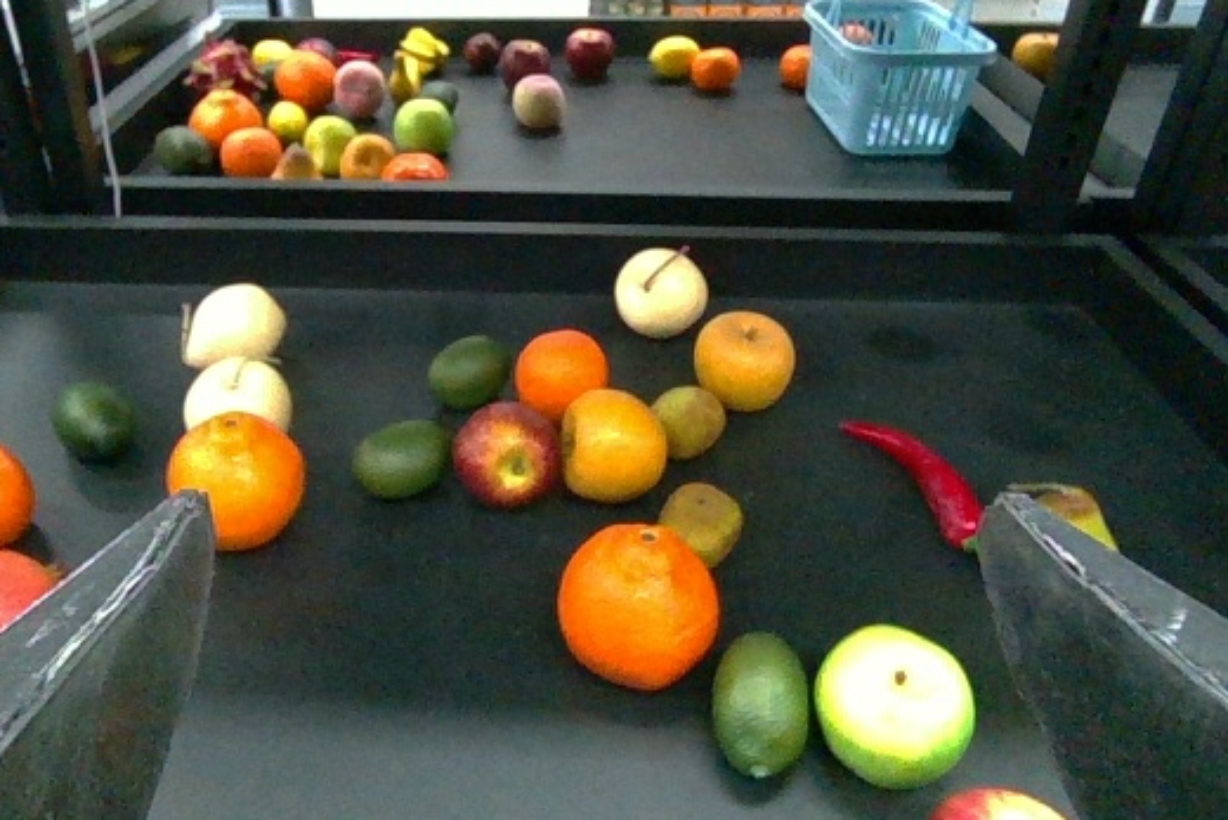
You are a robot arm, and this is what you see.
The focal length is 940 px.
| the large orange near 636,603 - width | 10 cm |
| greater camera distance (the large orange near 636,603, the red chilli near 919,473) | The red chilli |
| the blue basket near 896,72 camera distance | 126 cm |
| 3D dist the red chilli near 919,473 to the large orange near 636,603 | 30 cm |
